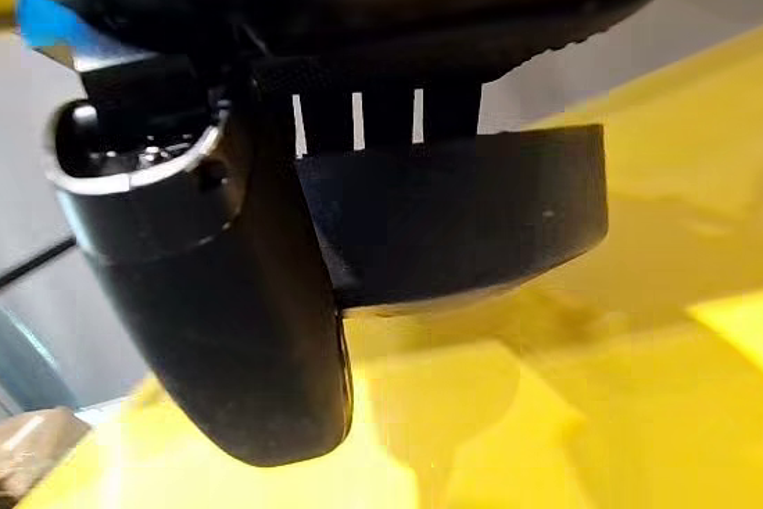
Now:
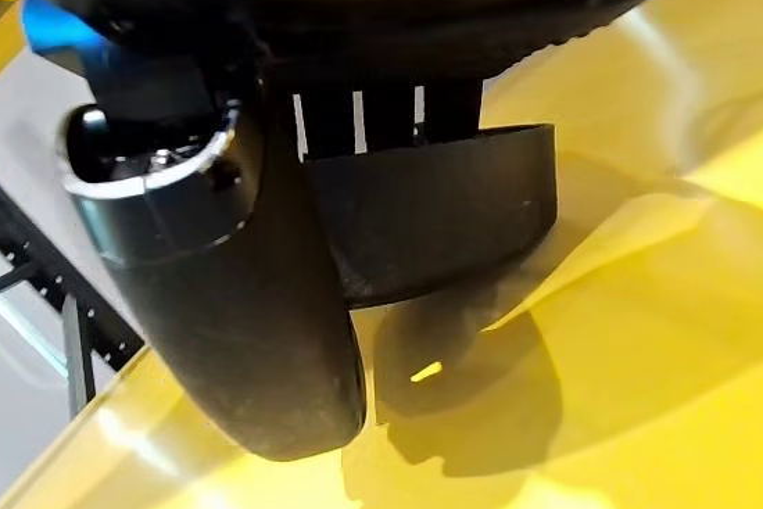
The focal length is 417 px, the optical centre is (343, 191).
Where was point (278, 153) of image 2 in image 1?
on the gripper
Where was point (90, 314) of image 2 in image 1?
hidden
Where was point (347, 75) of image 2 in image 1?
on the gripper
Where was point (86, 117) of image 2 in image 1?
on the gripper
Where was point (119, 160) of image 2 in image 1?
on the gripper
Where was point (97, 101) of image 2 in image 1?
on the gripper
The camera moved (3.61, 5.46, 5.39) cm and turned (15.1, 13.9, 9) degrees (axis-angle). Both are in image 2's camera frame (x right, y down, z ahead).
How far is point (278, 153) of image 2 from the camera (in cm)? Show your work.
Match in image 1: it moves with the camera, so can't triangulate
Estimated depth ≈ 6.3 cm
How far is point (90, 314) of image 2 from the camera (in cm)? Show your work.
Match in image 1: hidden, so can't triangulate
Estimated depth ≈ 53.7 cm
